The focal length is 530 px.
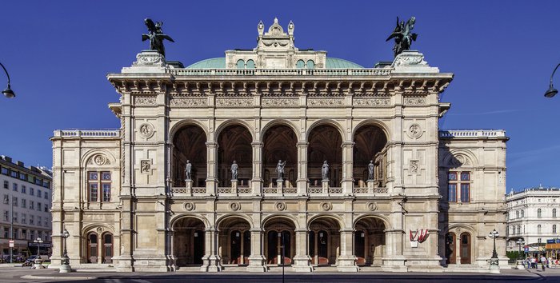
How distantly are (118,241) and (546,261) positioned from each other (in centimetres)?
5010

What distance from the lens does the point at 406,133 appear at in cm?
4309

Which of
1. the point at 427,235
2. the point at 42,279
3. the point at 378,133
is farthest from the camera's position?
the point at 378,133

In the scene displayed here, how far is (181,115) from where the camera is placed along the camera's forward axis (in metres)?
43.5

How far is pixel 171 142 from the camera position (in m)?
43.2

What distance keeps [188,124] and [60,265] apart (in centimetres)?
1588

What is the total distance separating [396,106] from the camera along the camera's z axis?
42969mm

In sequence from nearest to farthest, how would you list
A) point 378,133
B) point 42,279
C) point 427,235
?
1. point 42,279
2. point 427,235
3. point 378,133

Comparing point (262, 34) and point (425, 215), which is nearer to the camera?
point (425, 215)

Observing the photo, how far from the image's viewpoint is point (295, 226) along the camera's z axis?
4394 centimetres

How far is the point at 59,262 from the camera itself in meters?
48.5

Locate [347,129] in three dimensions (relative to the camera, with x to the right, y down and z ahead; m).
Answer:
(5.51, -1.01, 43.19)

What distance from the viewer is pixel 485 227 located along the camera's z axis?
47.5 meters

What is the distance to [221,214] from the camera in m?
42.8

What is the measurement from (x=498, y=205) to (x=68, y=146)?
130ft

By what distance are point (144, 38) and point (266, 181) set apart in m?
18.0

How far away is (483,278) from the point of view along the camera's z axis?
35.3 metres

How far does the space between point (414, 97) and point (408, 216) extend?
31.9 feet

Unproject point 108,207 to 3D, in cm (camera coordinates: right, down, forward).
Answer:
(-1589, 611, 4906)

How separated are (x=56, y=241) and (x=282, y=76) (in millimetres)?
25930

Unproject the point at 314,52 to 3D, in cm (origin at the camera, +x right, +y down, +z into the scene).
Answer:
(330, -866, 5144)

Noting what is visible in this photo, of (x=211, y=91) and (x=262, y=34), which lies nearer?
(x=211, y=91)

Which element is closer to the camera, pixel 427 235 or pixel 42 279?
pixel 42 279
